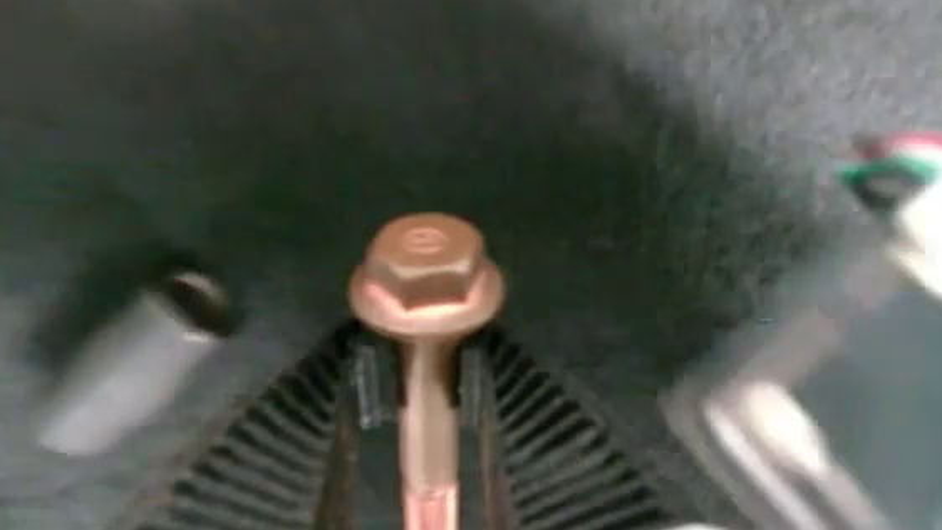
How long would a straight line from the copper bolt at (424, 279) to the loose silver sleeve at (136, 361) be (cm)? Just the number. 6.6
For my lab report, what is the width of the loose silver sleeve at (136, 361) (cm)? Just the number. 1.9
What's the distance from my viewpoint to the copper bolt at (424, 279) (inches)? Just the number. 4.3
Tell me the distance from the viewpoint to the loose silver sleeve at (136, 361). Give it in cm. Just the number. 14.1
